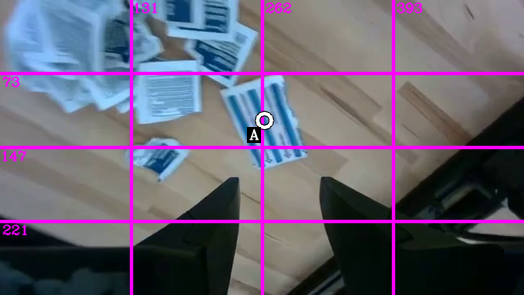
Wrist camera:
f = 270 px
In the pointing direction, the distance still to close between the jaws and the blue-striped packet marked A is 0.14 metres.
